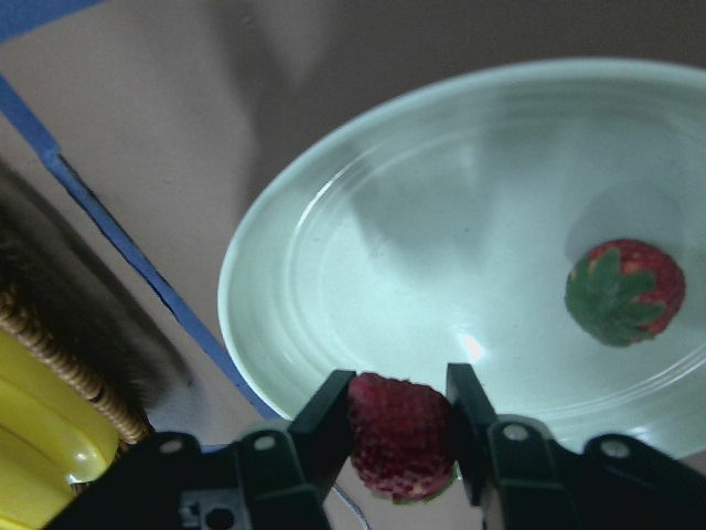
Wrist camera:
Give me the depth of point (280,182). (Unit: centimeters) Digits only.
12.8

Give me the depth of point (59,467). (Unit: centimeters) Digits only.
20.9

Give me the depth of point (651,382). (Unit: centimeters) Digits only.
20.1

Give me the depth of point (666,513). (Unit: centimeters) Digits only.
8.8

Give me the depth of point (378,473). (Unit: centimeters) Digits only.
12.6

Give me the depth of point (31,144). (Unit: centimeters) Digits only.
15.8

